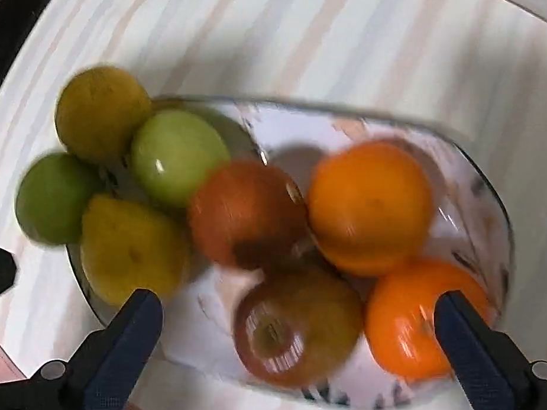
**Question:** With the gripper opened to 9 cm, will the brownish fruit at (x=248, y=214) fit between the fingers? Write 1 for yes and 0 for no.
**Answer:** 1

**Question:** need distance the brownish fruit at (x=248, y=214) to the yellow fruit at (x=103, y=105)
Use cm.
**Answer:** As the crow flies, the brownish fruit at (x=248, y=214) to the yellow fruit at (x=103, y=105) is 9.9 cm.

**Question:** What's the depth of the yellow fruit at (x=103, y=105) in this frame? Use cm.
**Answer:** The z-distance from the camera to the yellow fruit at (x=103, y=105) is 16.7 cm.

